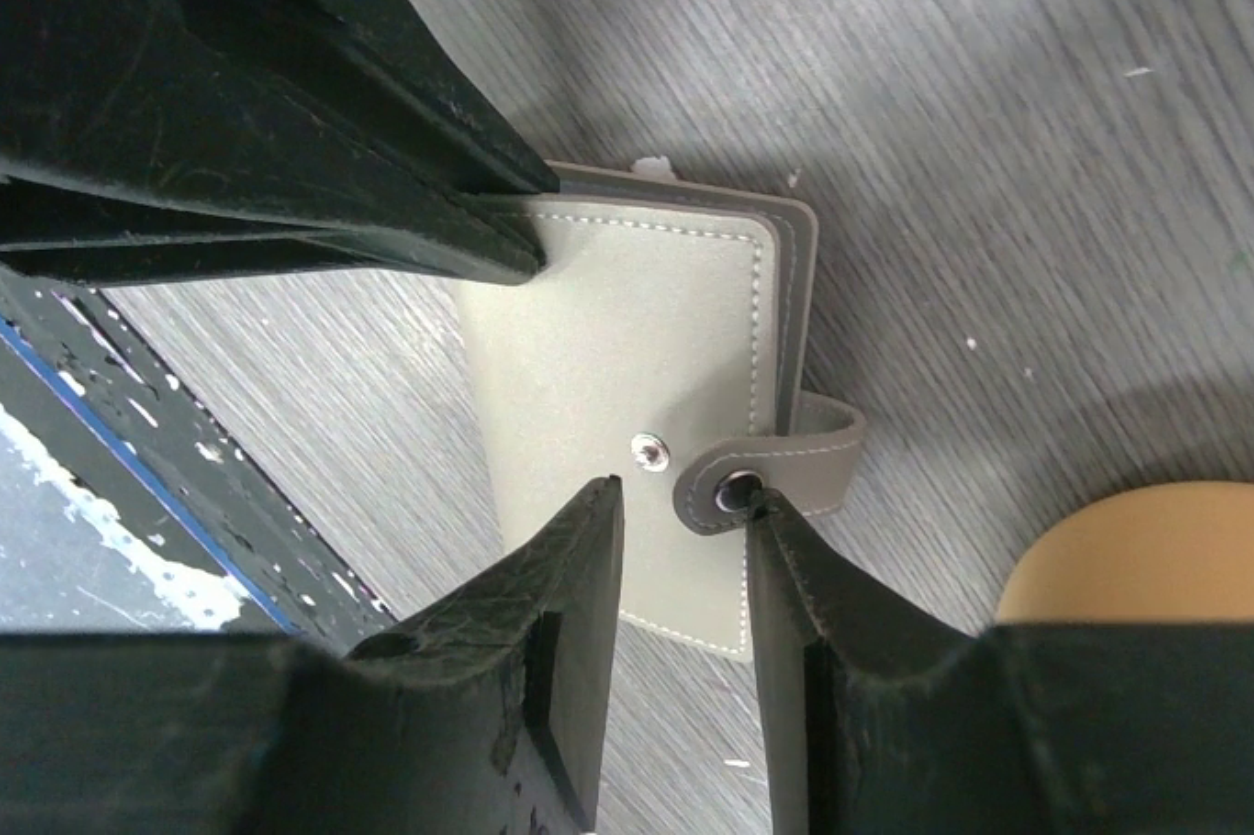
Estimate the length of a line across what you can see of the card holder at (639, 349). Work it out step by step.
True size ~ 11.0 cm
Edges: (620, 174), (718, 653)
Size in the image = sqrt((718 - 620)**2 + (653 - 174)**2) = 489 px
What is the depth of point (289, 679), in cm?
3.4
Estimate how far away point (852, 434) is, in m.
0.155
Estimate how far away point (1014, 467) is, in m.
0.157
